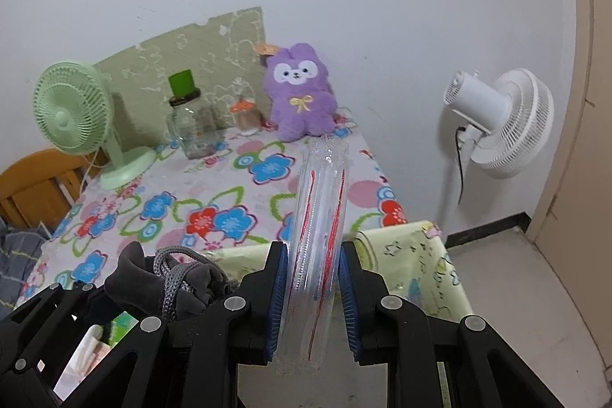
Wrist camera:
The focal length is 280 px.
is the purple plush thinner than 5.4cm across No
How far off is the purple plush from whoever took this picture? 52.9cm
